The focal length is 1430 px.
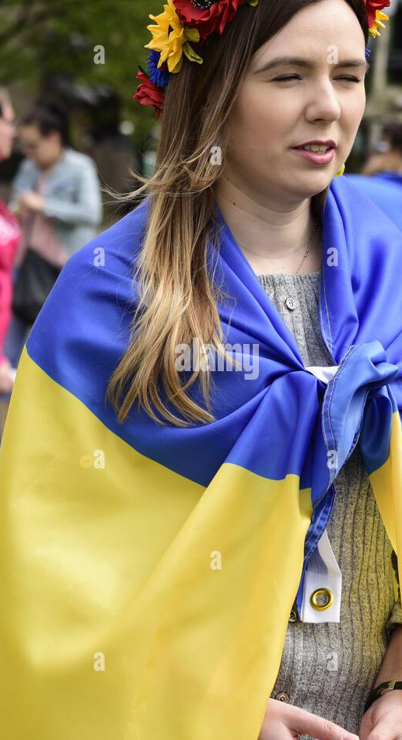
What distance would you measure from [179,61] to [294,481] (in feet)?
2.46

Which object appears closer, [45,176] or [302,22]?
[302,22]

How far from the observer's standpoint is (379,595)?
7.71 ft

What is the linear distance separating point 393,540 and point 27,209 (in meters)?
6.35

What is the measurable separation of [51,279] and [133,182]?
5.50 m

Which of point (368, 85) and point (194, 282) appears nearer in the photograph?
point (194, 282)

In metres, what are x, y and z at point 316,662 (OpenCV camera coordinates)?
(0.19, 0.47, 2.30)

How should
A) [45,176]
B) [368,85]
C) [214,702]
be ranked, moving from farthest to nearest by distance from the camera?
[368,85] > [45,176] > [214,702]

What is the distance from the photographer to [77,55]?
23.7 metres

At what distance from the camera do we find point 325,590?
228cm

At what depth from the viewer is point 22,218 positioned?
844cm

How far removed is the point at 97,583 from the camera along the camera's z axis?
86.3 inches

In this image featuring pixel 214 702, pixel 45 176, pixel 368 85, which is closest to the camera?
pixel 214 702

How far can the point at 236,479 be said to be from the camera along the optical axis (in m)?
2.17

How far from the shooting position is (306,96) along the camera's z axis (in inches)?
88.3

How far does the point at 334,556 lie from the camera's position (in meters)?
2.29

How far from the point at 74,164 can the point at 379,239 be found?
6118 millimetres

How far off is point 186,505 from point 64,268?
18.0 inches

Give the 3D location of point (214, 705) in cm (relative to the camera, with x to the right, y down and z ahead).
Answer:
(2, 50, 212)

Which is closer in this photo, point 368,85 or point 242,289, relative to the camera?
point 242,289

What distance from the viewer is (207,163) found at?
2.34 meters

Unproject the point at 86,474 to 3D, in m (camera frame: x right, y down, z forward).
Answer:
(-0.18, 0.16, 2.25)

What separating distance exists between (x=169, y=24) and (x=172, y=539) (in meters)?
0.87
